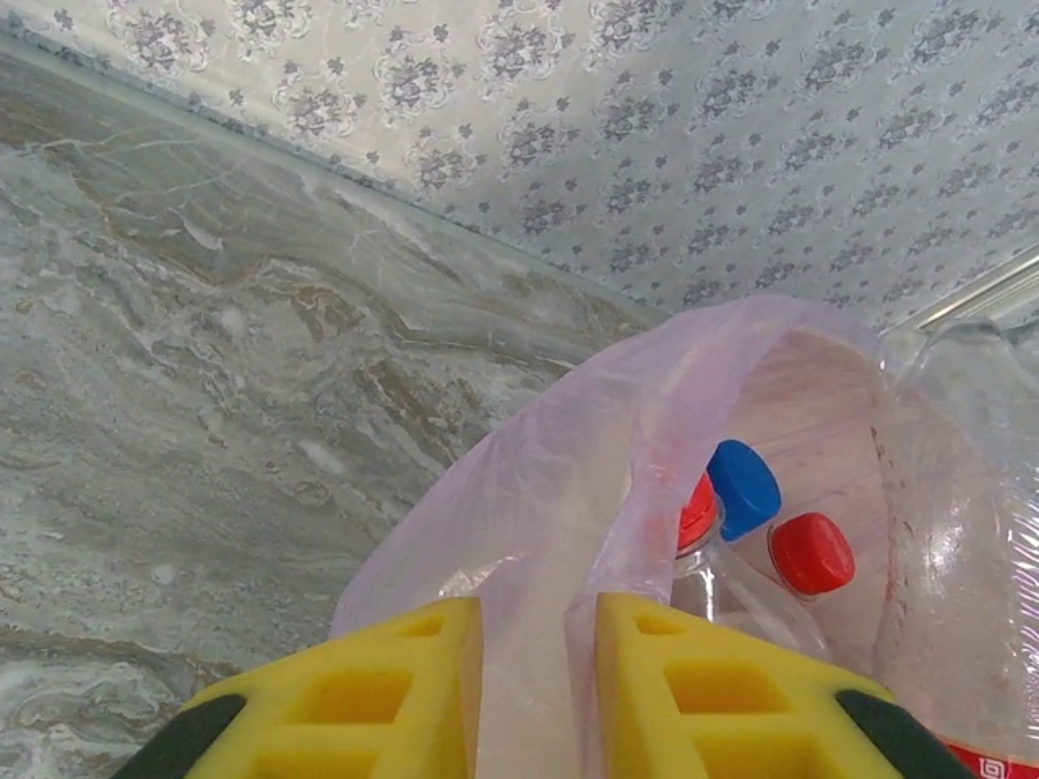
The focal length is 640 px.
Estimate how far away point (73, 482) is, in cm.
32.7
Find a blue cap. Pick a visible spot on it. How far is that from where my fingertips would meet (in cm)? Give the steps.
Where the fingertips would meet: pixel (536, 630), depth: about 9.3 cm
Blue cap: pixel (744, 482), depth: about 20.6 cm
Forward = object depth - fingertip depth = 20.6 - 9.3 = 11.3 cm
Right of the fingertips: about 6.9 cm
Down from the fingertips: about -0.5 cm
Straight-line distance = sqrt(forward^2 + right^2 + down^2) = sqrt(11.3^2 + 6.9^2 + (-0.5)^2) = 13.2 cm
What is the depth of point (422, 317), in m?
0.53
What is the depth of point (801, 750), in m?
0.06
